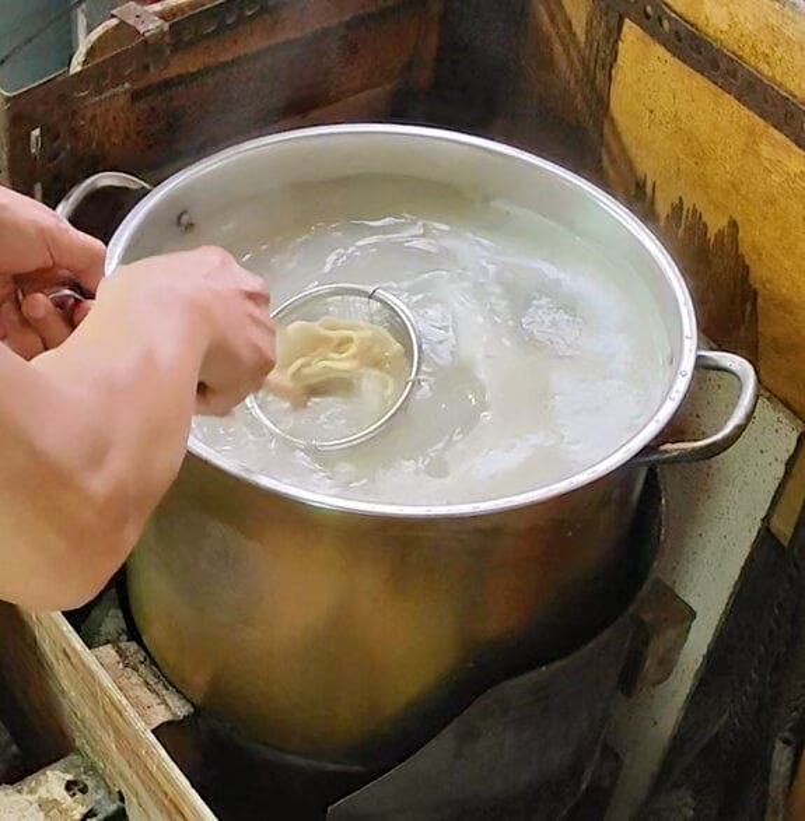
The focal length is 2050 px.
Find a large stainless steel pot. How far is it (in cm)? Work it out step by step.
Pixel: (387, 572)
Edges: (303, 751), (504, 147)
Size in the image = √((504 - 303)² + (751 - 147)²) = 637 px
Real size ≈ 46.9 cm
Distance from the camera = focal length × real size / size in the image = 2050 × 46.9 / 637 = 150.9 cm
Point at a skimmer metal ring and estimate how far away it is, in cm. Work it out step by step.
Pixel: (359, 312)
Edges: (321, 449), (368, 287)
Size in the image = √((368 - 321)² + (449 - 287)²) = 169 px
Real size ≈ 13.5 cm
Distance from the camera = focal length × real size / size in the image = 2050 × 13.5 / 169 = 163.8 cm
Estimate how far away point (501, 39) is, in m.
1.89
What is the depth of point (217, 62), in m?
1.72
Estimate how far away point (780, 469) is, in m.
1.74
